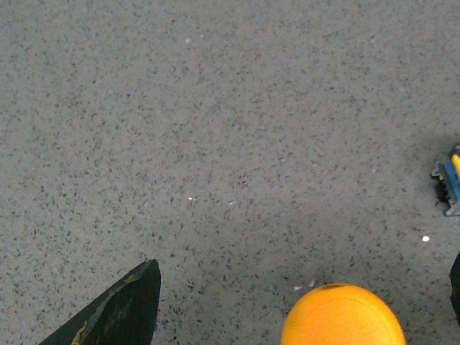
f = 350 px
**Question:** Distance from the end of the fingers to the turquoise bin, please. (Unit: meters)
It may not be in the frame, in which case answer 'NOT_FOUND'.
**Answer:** NOT_FOUND

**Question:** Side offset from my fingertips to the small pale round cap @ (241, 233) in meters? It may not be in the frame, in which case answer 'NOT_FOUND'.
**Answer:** NOT_FOUND

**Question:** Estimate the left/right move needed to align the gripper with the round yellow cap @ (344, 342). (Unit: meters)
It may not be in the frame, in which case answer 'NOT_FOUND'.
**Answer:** 0.013 meters right

